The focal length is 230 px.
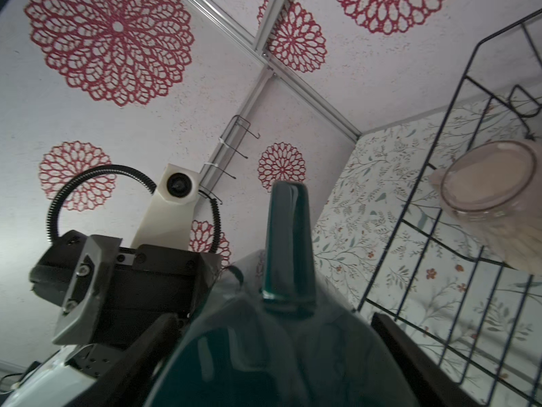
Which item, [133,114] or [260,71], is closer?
[133,114]

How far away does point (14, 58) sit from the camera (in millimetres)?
543

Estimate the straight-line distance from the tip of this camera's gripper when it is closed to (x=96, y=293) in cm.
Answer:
12.7

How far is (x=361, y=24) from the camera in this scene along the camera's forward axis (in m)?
0.459

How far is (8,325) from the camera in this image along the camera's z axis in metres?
0.580

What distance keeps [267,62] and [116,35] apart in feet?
1.345

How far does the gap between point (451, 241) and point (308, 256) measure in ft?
1.239

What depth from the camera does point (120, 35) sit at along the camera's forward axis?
0.600 meters

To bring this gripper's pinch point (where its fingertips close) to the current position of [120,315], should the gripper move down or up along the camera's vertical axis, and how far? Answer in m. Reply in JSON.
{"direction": "down", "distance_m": 0.029}

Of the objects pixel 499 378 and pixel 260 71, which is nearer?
pixel 499 378

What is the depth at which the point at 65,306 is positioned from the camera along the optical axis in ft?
0.519

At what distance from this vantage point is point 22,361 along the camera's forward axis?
593 mm

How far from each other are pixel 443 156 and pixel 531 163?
29.1cm

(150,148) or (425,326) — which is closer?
(425,326)

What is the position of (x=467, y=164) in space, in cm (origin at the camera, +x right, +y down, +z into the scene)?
(19.8, -3.7, 22.4)

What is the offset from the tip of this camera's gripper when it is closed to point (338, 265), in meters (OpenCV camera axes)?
(0.161, 0.088, 0.445)

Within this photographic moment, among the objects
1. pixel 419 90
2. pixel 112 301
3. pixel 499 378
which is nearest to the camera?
pixel 112 301

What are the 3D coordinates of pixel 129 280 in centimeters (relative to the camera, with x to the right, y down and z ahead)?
(-10.8, 5.5, 17.6)

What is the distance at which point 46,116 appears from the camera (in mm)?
568

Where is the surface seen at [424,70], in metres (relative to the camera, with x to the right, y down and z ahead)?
(0.328, -0.267, 0.473)

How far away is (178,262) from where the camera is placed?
193 mm

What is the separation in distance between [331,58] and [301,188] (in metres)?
0.613

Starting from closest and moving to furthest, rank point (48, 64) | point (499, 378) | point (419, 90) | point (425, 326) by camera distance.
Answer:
point (499, 378) < point (425, 326) < point (419, 90) < point (48, 64)

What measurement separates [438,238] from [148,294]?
16.29 inches

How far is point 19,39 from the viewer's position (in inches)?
21.36

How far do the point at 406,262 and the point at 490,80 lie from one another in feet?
1.188

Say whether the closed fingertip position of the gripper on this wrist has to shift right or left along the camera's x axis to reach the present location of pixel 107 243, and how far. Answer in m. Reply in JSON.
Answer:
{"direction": "left", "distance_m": 0.119}
